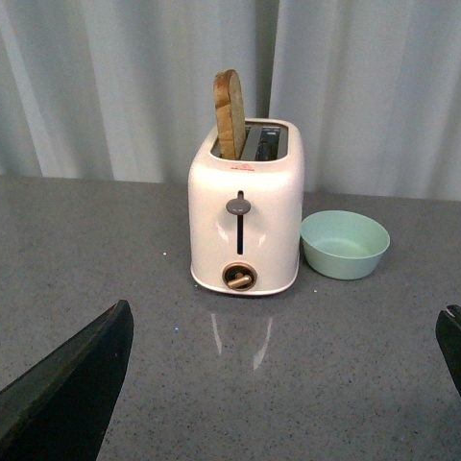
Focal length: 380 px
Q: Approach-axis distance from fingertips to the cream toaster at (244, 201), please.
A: 26.2 centimetres.
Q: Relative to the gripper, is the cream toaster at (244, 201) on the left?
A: Yes.
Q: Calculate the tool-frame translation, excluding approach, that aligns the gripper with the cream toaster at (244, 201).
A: Left 1.1 centimetres, down 8.7 centimetres.
